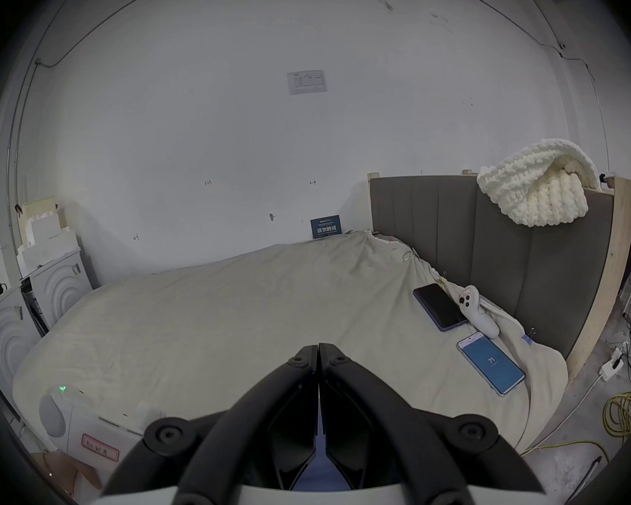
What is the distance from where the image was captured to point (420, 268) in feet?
1.993

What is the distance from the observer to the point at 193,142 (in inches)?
40.52

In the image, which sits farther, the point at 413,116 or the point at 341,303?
the point at 413,116

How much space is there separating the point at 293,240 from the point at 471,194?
3.333 ft

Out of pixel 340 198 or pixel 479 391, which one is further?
pixel 340 198

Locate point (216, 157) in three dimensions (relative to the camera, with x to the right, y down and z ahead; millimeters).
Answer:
(-581, -554, 1081)

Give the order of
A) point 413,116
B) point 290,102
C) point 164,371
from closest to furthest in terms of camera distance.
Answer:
point 164,371
point 290,102
point 413,116

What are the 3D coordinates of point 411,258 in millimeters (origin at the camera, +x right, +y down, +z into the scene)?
(330, 19, 686)

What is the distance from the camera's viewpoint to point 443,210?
53.9 cm

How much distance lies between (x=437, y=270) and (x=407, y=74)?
1362 millimetres

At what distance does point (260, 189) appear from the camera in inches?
46.24

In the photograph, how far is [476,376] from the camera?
25.9 centimetres

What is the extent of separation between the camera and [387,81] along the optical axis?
1.042 meters

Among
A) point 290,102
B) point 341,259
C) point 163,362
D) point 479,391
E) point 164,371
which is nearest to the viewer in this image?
point 479,391

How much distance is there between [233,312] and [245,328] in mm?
99

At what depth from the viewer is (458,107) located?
3.688 ft

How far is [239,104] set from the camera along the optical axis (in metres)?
1.001

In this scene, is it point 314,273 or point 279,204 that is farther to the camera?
point 279,204

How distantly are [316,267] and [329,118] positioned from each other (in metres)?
0.899

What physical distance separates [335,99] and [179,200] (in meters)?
1.123

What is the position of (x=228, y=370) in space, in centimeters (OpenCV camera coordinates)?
(-18.9, 25.2, 38.9)

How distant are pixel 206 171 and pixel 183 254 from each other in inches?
21.39

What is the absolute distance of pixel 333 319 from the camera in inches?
19.84
